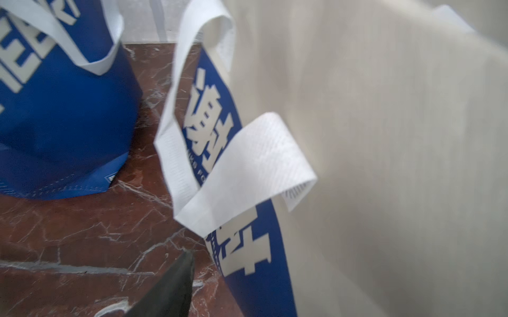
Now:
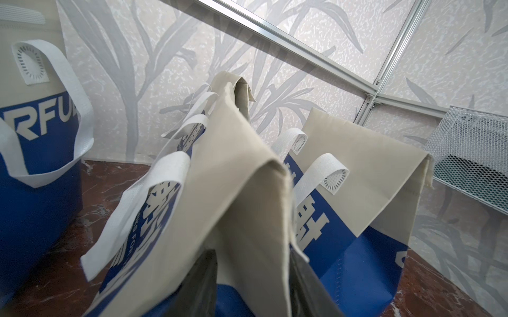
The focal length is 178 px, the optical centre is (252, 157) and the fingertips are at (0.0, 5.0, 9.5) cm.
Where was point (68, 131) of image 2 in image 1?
[96, 9]
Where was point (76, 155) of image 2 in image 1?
[115, 38]
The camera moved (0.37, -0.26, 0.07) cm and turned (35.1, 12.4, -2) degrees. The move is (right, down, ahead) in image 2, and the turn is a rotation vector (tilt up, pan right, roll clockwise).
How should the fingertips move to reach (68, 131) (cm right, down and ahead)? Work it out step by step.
Match in image 1: (96, 9)
Lens distortion: small
Corrected for the turn = (96, 9) rotated by (-35.1, -12.4, 2) degrees = (76, 125)
Shift in x = 76 - 68 = 8 px, too small to triangulate
Depth ~ 20.8 cm
Right of the camera ~ -21.6 cm
Down from the camera ~ -2.9 cm
Offset = (right, down, depth) - fingertips = (-21.6, -2.9, 20.8) - (0.0, 5.0, 9.5) = (-21.6, -7.9, 11.3) cm
If I closed now, would that point be between the fingertips? no
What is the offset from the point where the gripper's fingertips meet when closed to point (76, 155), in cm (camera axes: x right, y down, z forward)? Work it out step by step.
Match in image 1: (115, 38)
Lens distortion: small
Corrected for the turn = (115, 38) rotated by (-35.1, -12.4, 2) degrees = (82, 148)
Shift in y = 148 - 155 = -7 px, too small to triangulate
Depth ~ 20.5 cm
Right of the camera = (x - centre x) * depth / focal length = (76 - 252) * 20.5 / 178 = -20.3 cm
Down from the camera = (y - centre y) * depth / focal length = (155 - 157) * 20.5 / 178 = -0.2 cm
Offset = (right, down, depth) - fingertips = (-20.3, -0.2, 20.5) - (0.0, 5.0, 9.5) = (-20.3, -5.2, 11.0) cm
If I closed now, would that point be between the fingertips? no
